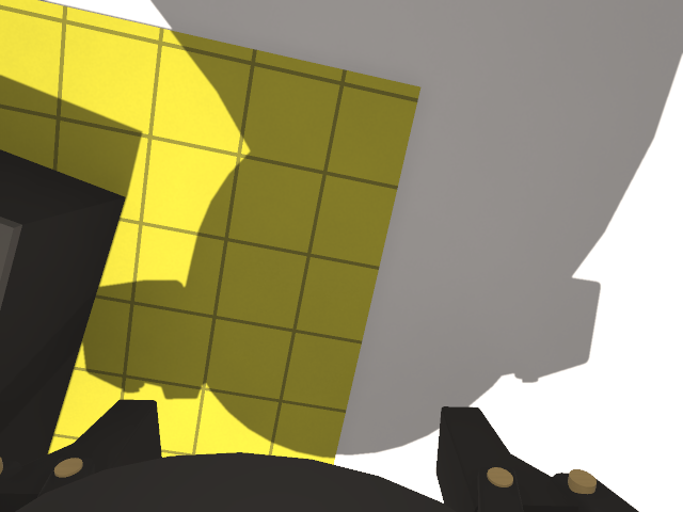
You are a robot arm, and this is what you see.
**Up or down from the gripper's aim in the wrist cam: how far to the spot at pixel 195,91?
Options: 8.3 cm down | 8.3 cm up**
8.3 cm up

**Up or down from the gripper's aim in the wrist cam: how far to the spot at pixel 321,369 (centimetres)?**
0.5 cm up

**Up or down from the gripper's aim in the wrist cam: how far to the spot at pixel 538,118?
Options: 7.6 cm down | 7.6 cm up**
7.6 cm up

**Is the gripper to the left of the spot at pixel 538,118 in the image?
Options: Yes | No**
Yes

**Which way is the spot at pixel 195,91, left or right of the gripper jaws?
Options: left | right**
left

